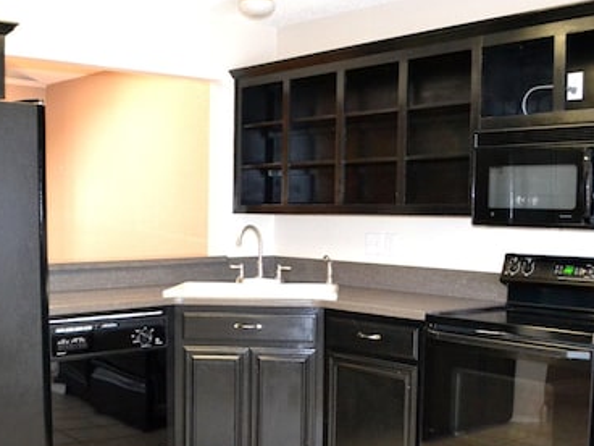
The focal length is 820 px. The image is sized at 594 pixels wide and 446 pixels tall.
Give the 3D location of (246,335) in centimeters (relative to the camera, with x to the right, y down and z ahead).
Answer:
(-24, 54, 387)

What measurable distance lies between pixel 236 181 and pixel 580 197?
2.12 meters

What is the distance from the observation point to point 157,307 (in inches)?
150

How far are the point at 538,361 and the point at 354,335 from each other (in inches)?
37.1

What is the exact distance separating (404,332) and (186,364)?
3.53 ft

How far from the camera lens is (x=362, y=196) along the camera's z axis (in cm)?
447

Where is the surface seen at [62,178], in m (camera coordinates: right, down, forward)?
(-1.94, -0.36, 6.74)

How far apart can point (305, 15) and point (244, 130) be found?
2.35ft

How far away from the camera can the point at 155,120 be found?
561cm

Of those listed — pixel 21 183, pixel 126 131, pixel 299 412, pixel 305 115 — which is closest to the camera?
pixel 21 183

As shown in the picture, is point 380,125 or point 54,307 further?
point 380,125

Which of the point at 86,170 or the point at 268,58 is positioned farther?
the point at 86,170

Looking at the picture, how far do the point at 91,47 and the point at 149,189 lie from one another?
1.63 meters

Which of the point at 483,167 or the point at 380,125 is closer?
the point at 483,167

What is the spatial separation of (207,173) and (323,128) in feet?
2.50

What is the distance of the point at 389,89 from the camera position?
173 inches

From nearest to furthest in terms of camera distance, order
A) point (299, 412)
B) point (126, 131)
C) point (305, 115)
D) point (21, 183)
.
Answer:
point (21, 183)
point (299, 412)
point (305, 115)
point (126, 131)

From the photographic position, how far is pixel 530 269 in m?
3.63

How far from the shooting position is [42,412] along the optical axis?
128 inches

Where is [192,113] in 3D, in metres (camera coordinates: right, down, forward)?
(-0.64, -0.67, 5.07)

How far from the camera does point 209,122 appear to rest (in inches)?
191

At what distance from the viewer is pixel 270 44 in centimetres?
489

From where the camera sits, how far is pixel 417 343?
3.46 metres
